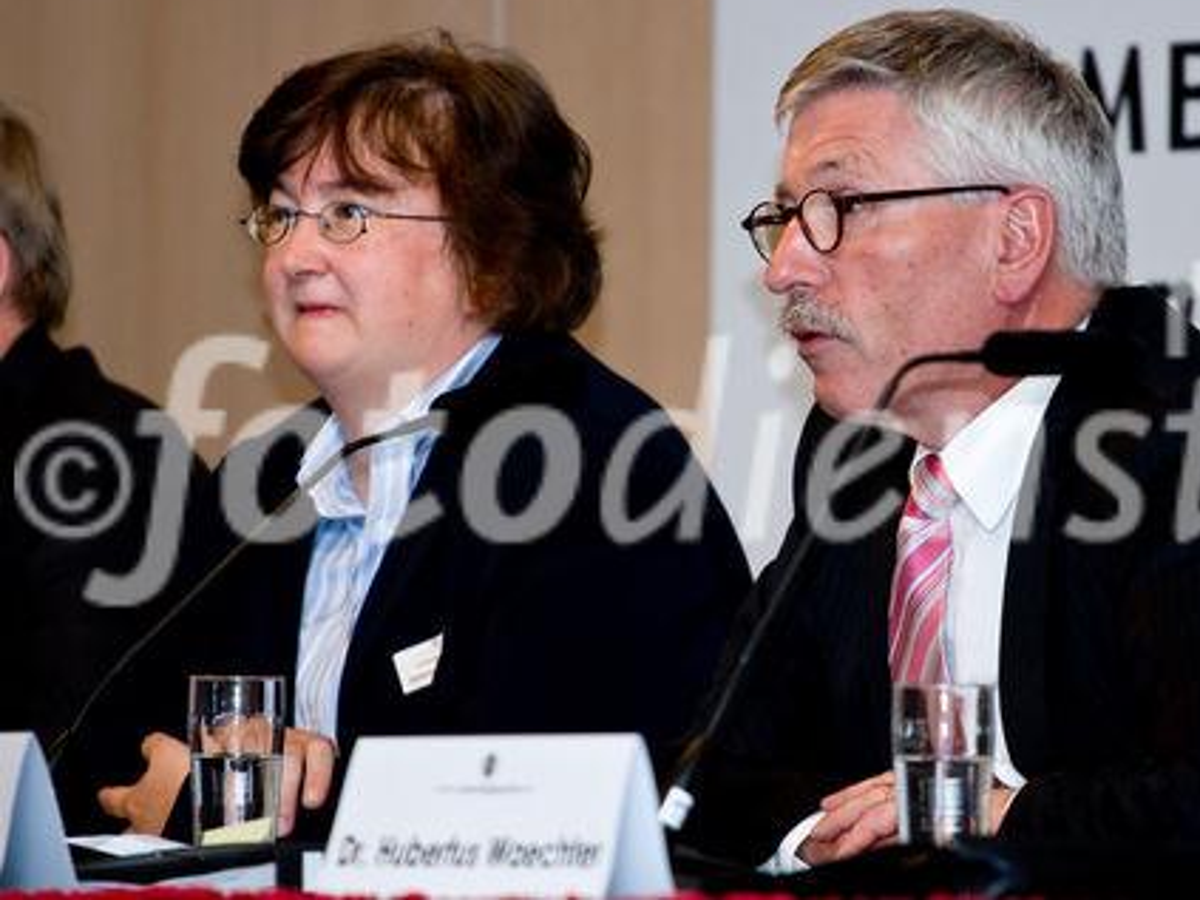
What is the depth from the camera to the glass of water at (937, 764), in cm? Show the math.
Edges: (942, 683), (942, 844)
Real span across the view ≈ 12.7 cm
Span in pixels = 844 - 683 = 161 px
Focal length ≈ 5190 px
Distance = focal length * real span / span in pixels = 5190 * 12.7 / 161 = 409.4 cm
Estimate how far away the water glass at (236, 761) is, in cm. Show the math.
Edges: (236, 675), (236, 844)
Real span across the view ≈ 15.9 cm
Span in pixels = 844 - 675 = 169 px
Distance = focal length * real span / span in pixels = 5190 * 15.9 / 169 = 488.3 cm
